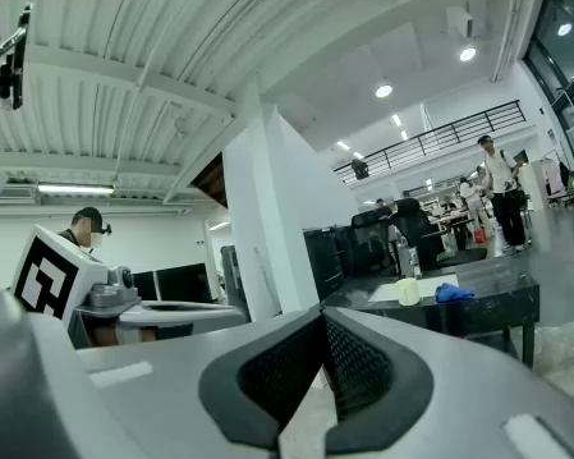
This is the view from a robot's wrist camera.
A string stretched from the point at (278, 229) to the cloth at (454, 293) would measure 4 feet.
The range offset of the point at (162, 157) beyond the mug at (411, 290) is 7 feet.
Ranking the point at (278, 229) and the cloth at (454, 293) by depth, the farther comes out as the point at (278, 229).
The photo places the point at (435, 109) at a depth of 15 feet.
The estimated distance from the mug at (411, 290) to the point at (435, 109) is 23 feet.
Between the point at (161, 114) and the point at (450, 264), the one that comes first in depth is the point at (450, 264).
